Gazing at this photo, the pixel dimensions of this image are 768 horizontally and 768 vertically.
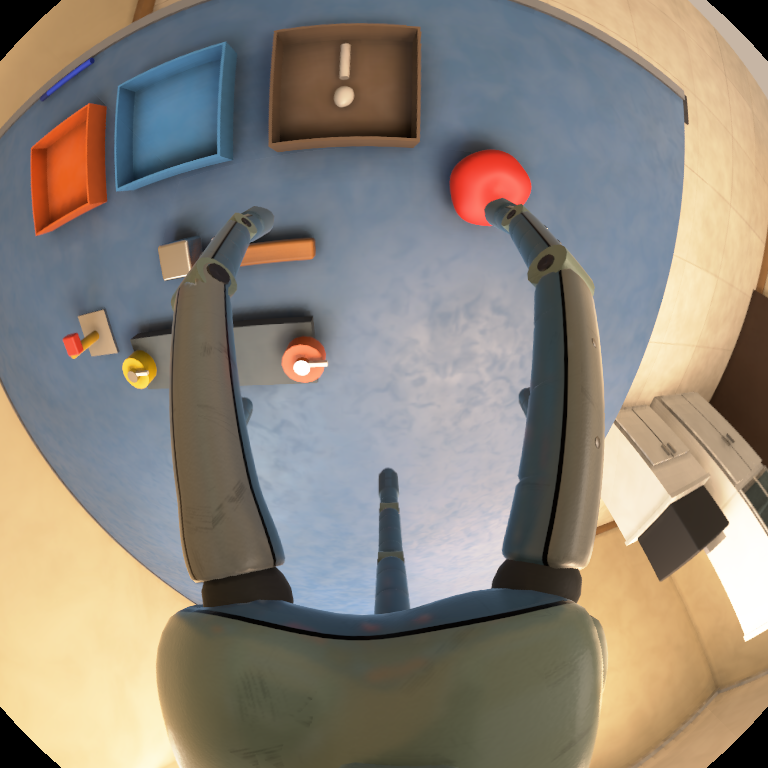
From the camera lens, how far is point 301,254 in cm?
28.0

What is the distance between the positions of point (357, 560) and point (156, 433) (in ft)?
1.890

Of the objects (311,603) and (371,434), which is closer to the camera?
(371,434)

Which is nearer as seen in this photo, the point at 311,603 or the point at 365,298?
the point at 365,298

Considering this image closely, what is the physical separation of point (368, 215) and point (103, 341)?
0.420 metres

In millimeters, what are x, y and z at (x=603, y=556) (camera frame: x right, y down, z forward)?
(2718, 2136, 2612)

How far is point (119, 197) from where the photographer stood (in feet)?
0.713

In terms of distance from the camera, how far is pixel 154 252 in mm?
268

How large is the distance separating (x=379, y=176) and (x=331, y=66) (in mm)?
143

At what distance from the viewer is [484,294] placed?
0.342m

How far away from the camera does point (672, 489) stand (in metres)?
1.070

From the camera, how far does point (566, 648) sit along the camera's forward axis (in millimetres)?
18

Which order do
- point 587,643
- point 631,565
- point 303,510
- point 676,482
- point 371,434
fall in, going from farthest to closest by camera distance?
point 631,565, point 676,482, point 303,510, point 371,434, point 587,643

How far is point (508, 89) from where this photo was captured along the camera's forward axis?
7.86 inches

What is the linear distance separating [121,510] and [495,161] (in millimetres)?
1061

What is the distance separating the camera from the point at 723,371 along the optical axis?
5.568 feet

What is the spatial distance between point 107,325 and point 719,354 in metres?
3.787

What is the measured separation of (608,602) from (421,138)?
13.584ft

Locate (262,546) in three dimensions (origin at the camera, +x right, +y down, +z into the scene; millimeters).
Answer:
(-18, 24, 37)

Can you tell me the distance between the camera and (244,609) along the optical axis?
0.027 meters

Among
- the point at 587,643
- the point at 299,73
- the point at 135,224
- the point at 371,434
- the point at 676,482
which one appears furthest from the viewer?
the point at 676,482

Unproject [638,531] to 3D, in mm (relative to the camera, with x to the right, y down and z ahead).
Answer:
(1548, 897, 1218)

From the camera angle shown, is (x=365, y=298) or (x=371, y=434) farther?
(x=371, y=434)
